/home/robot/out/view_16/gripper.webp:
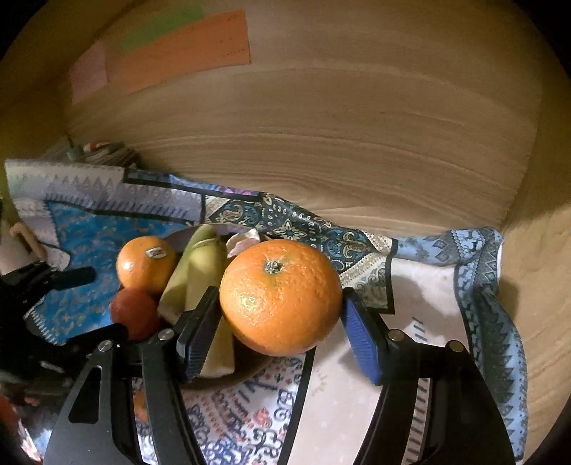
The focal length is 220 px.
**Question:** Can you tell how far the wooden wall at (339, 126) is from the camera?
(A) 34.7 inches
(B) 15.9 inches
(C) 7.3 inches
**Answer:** (C) 7.3 inches

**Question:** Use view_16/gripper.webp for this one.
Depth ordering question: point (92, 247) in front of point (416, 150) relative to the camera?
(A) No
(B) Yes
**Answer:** (A) No

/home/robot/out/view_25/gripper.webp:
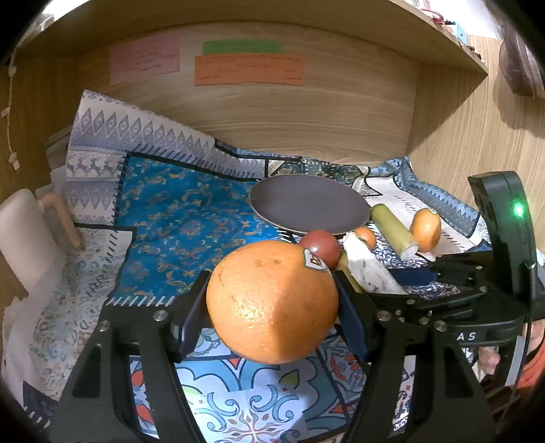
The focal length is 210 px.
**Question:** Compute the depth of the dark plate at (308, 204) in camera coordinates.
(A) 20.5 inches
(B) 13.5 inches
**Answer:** (B) 13.5 inches

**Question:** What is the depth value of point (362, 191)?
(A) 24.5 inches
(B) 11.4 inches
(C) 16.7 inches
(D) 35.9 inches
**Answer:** (C) 16.7 inches

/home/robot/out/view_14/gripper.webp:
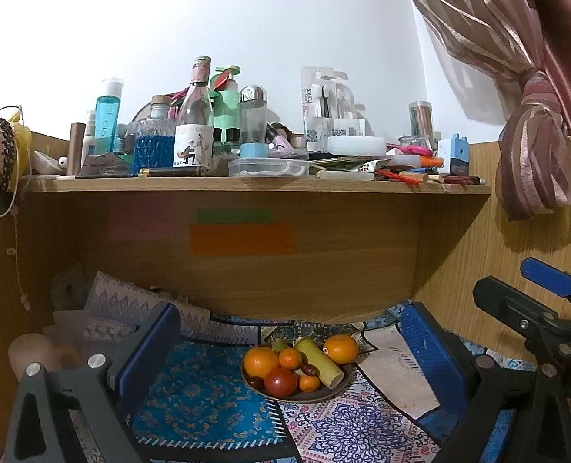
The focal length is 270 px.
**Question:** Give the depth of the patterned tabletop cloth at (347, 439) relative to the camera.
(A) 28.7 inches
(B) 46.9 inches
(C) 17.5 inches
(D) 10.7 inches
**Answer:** (D) 10.7 inches

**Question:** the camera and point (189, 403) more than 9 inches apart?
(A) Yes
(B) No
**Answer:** (A) Yes

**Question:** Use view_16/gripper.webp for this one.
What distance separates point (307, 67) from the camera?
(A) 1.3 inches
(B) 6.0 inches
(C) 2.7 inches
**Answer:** (B) 6.0 inches

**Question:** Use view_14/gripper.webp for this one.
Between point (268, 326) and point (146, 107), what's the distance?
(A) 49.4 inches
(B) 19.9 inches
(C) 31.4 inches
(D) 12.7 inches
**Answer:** (B) 19.9 inches

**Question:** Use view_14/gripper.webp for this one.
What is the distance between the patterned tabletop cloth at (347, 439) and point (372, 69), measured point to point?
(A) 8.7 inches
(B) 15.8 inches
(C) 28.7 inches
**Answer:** (C) 28.7 inches

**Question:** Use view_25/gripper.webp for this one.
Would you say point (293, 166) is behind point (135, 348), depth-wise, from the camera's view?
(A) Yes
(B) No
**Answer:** (A) Yes

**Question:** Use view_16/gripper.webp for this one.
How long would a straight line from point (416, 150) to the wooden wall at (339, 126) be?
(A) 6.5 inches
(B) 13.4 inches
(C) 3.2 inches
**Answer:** (C) 3.2 inches

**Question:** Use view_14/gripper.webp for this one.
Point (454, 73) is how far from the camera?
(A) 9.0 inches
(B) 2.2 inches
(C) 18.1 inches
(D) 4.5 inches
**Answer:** (C) 18.1 inches

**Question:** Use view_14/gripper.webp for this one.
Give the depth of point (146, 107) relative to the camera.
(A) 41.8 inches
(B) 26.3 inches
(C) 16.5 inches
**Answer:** (C) 16.5 inches

